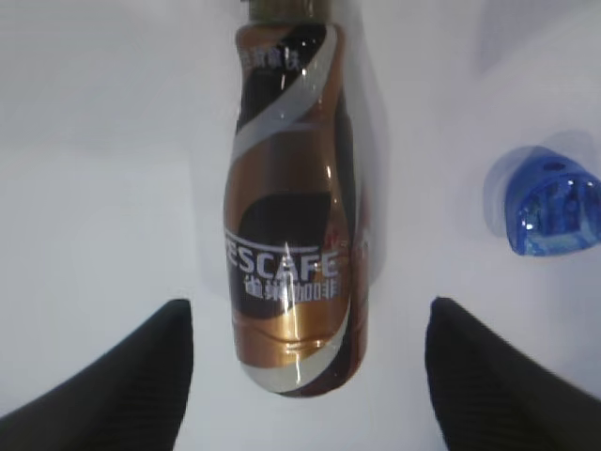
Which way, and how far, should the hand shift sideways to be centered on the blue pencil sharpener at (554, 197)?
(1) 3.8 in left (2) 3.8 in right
(2) 3.8 in right
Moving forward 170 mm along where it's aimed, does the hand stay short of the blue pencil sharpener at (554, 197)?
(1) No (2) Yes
(1) No
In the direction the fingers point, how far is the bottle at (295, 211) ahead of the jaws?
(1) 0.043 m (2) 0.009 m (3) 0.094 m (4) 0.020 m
(1) 0.043 m
